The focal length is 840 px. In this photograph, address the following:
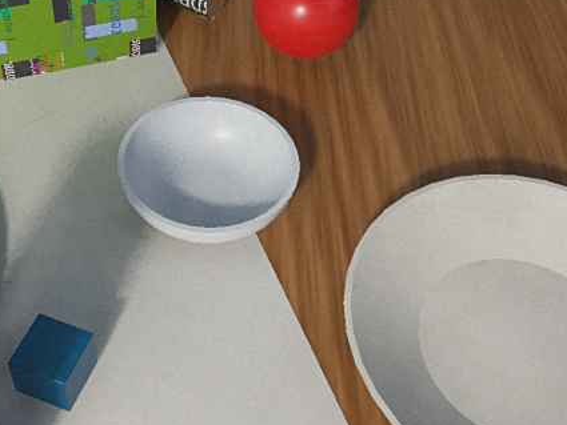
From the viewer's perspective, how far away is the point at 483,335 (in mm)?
395

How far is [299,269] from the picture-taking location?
412mm

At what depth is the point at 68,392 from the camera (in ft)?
1.125

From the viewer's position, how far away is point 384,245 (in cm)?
40.2

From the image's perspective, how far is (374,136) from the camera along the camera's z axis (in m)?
0.474

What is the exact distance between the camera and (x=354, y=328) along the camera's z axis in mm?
367

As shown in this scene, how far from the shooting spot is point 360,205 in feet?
1.448

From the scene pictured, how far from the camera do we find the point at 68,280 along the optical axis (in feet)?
1.292
